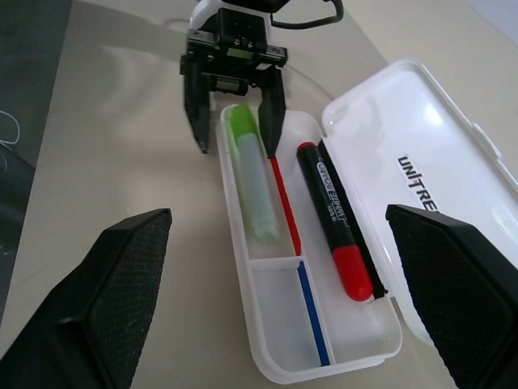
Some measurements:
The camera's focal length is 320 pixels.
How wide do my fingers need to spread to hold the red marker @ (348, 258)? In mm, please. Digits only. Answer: 18
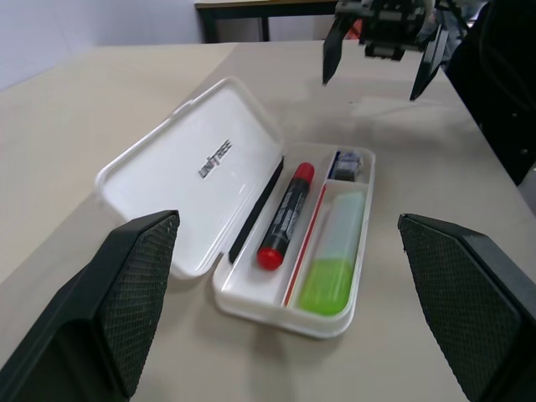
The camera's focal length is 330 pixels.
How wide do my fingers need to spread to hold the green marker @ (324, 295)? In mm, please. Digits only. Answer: 26
